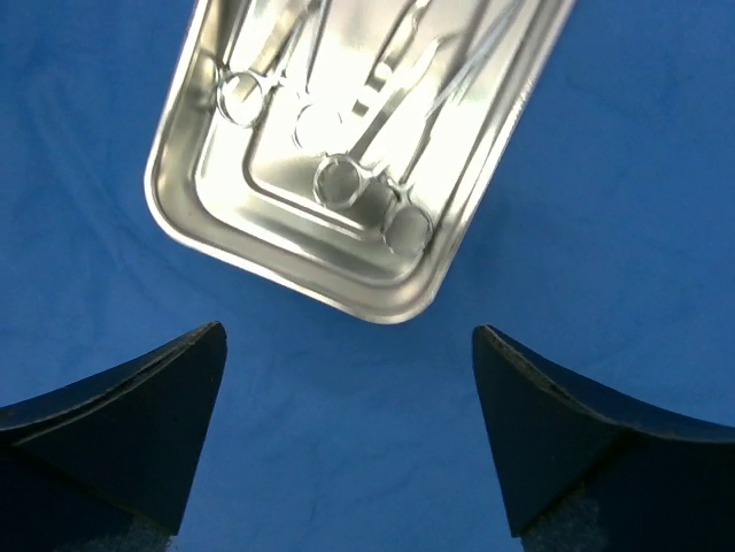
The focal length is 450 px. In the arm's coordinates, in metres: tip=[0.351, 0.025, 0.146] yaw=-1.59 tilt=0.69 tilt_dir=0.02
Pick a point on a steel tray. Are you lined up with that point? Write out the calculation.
Steel tray: pixel (261, 192)
Going straight down, the gripper lands at: (366, 267)
Error right in the picture ≈ -0.063 m
Error up in the picture ≈ 0.045 m
Picture right, in the arm's axes = (cos(yaw), sin(yaw)) = (cos(-1.59), sin(-1.59)) = (-0.019, -1.000)
Picture up, in the arm's axes = (-sin(yaw), cos(yaw)) = (1.000, -0.019)
Move = error right × picture right + error up × picture up = -0.063 × (-0.019, -1.000) + 0.045 × (1.000, -0.019) = (0.046, 0.062) m
Goal = tip + move = (0.351, 0.025) + (0.046, 0.062) = (0.397, 0.087) m
Length of the move = √(0.046² + 0.062²) = 0.077 m
Lined up (within 0.02 m)? 0.077 ≥ 0.02, so no
